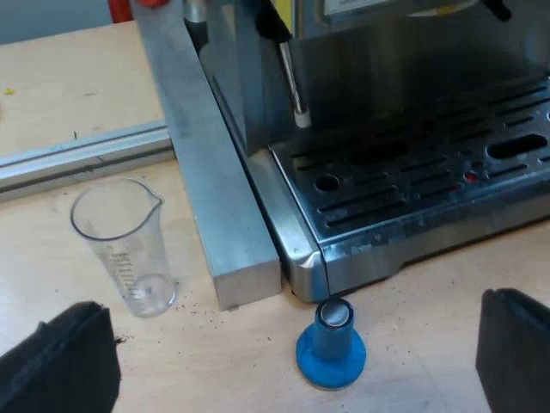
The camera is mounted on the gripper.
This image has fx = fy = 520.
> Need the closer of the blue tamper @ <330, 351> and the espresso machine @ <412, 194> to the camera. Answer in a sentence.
That's the blue tamper.
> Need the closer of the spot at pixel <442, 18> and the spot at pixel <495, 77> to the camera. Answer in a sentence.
That's the spot at pixel <442, 18>.
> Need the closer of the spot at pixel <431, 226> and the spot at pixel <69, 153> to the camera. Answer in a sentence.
That's the spot at pixel <431, 226>.
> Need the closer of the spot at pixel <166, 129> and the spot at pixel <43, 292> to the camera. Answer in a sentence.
That's the spot at pixel <43, 292>.
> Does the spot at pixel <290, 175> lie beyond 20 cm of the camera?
yes
